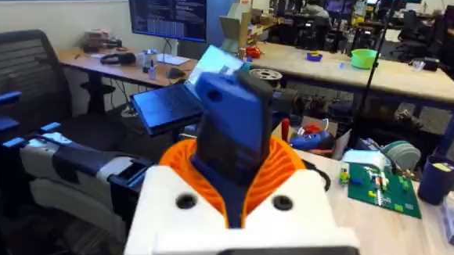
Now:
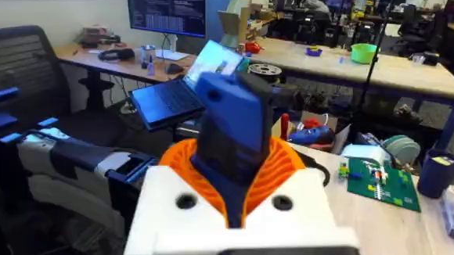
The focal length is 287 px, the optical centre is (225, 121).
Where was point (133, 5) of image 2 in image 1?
[135, 10]
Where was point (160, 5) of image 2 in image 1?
[161, 10]
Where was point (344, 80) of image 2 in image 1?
[344, 85]
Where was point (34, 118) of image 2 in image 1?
[36, 122]
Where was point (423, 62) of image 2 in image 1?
[424, 68]
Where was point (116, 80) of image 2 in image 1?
[117, 85]
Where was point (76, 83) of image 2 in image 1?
[77, 87]
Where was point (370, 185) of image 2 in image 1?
[371, 191]
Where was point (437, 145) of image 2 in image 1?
[437, 151]
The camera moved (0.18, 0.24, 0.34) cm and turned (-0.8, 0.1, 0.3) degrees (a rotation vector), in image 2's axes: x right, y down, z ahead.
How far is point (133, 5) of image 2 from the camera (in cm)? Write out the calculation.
Match in image 1: (135, 10)
Lens distortion: small
Corrected for the turn = (135, 10) rotated by (0.8, -0.1, -0.3) degrees = (133, 6)
Shift in y = 6 − 5 = 1 px, too small to triangulate
Estimated depth ≈ 200.4 cm
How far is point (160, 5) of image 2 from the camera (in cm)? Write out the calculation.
Match in image 1: (161, 10)
Lens distortion: small
Corrected for the turn = (161, 10) rotated by (0.8, -0.1, -0.3) degrees = (160, 6)
Shift in y = 6 − 5 = 1 px, too small to triangulate
Estimated depth ≈ 191.5 cm
